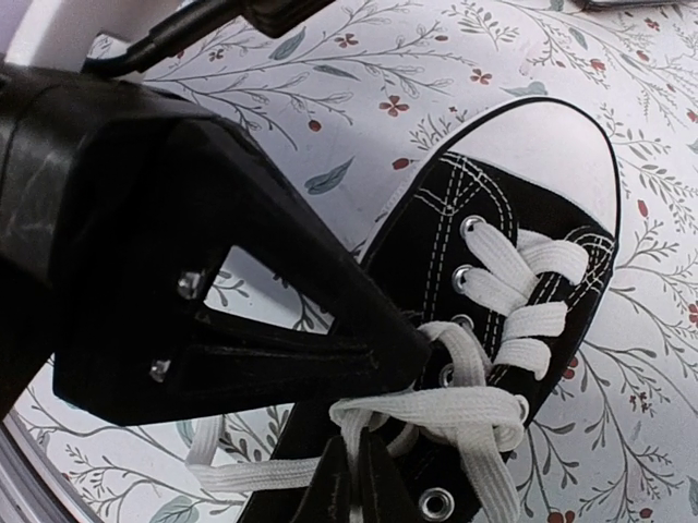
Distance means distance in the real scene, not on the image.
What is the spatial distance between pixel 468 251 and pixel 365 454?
7.2 centimetres

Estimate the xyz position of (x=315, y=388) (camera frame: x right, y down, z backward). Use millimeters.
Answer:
(-8, 31, -85)

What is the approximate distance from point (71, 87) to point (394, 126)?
0.156 meters

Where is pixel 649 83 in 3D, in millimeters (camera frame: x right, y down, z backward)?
(197, -116, -171)

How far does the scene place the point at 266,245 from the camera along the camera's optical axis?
62mm

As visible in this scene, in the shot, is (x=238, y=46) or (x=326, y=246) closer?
(x=326, y=246)

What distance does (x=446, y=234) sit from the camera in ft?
0.404

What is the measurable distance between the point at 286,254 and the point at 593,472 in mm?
156

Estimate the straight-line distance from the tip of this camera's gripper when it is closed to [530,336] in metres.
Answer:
0.058

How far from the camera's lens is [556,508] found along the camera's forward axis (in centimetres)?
11.5

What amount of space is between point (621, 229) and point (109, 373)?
20.1 centimetres

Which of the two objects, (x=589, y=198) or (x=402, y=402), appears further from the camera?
(x=589, y=198)

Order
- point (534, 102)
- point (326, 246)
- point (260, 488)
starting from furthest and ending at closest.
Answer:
point (534, 102) → point (260, 488) → point (326, 246)

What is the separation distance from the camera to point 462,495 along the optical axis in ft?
0.267

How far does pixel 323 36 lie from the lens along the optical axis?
203 millimetres

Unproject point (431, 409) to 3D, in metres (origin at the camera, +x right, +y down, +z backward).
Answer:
(0.018, 0.034, -0.078)

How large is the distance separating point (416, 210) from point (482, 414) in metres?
0.076

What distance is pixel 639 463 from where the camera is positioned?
0.114m

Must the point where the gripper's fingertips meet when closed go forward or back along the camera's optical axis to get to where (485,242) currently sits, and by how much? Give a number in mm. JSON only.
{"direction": "forward", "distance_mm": 19}

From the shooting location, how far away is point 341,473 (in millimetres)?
72

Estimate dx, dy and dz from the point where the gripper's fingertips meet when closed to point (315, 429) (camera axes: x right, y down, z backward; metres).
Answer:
(-0.012, 0.002, -0.016)

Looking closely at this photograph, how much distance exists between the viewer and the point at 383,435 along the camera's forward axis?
98mm

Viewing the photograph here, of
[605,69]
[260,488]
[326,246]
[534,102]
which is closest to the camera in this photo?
[326,246]

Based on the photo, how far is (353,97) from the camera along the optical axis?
0.605ft

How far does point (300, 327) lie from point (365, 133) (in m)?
0.098

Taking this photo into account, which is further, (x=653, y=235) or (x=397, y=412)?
(x=653, y=235)

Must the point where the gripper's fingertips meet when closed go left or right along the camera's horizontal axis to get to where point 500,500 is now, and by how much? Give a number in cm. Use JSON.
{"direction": "right", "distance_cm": 3.7}
